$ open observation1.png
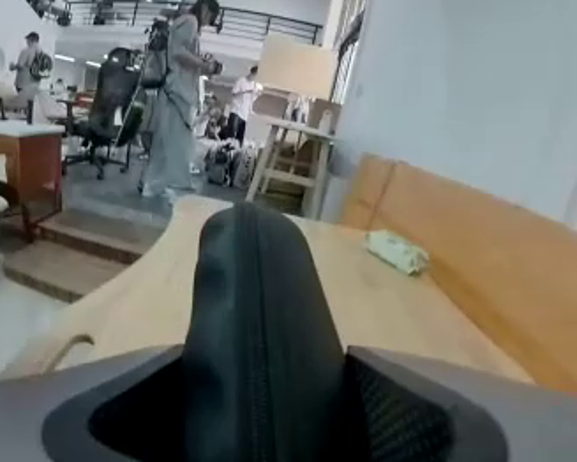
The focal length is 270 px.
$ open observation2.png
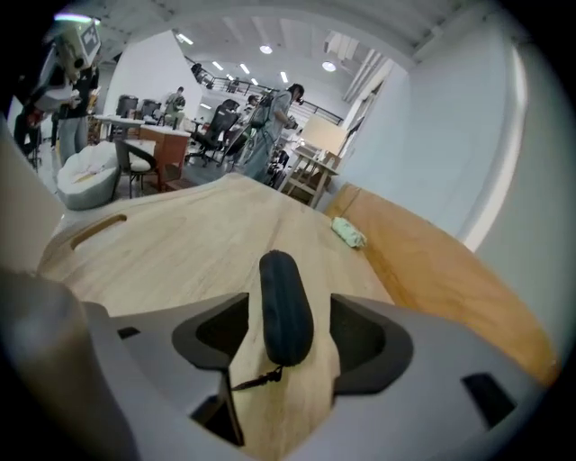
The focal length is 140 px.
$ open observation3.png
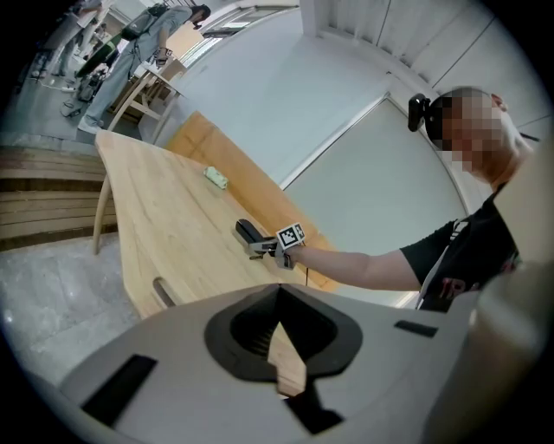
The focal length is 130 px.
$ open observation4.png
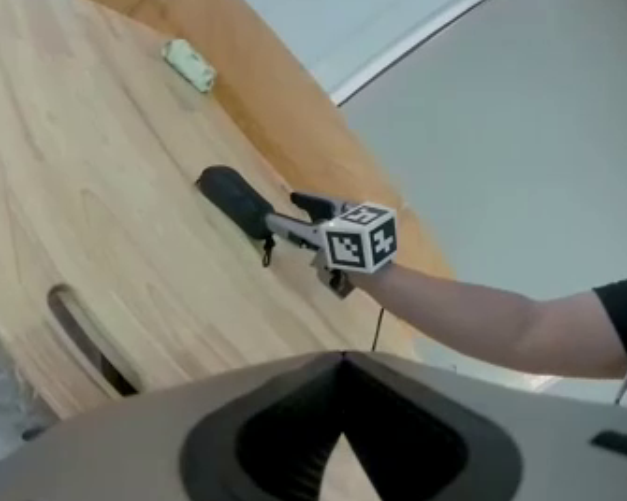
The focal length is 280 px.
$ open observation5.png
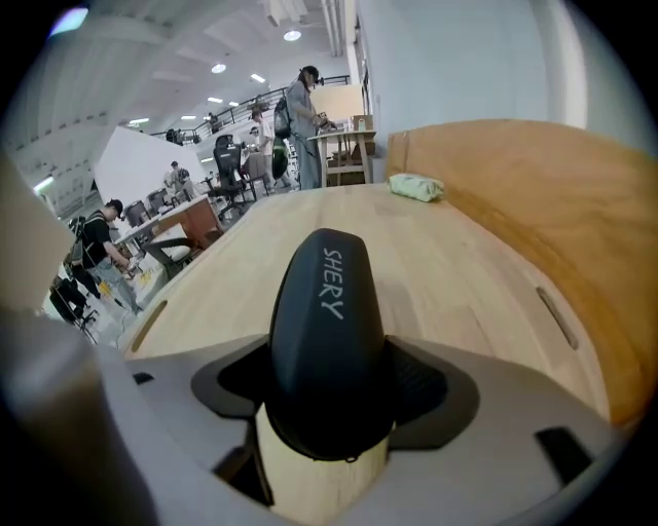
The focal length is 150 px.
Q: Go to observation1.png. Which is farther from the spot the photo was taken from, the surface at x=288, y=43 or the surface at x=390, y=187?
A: The surface at x=288, y=43.
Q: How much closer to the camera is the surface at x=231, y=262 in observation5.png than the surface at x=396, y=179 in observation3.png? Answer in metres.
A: 0.59 m.
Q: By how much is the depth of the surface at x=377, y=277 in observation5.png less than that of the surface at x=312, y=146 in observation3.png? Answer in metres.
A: 0.62 m.
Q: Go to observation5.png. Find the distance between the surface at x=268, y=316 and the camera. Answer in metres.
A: 0.18 m.
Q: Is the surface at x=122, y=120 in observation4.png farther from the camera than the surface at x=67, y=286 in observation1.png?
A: No.
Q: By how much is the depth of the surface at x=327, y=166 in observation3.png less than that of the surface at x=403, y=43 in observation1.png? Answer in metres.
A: 0.33 m.
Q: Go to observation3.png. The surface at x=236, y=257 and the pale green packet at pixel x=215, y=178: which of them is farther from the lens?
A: The pale green packet at pixel x=215, y=178.
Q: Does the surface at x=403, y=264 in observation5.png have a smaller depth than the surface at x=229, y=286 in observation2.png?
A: No.
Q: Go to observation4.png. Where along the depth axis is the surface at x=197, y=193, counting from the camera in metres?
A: 0.45 m.
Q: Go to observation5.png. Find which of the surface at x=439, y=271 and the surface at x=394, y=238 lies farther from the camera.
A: The surface at x=394, y=238.
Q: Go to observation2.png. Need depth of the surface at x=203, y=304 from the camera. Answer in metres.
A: 0.06 m.
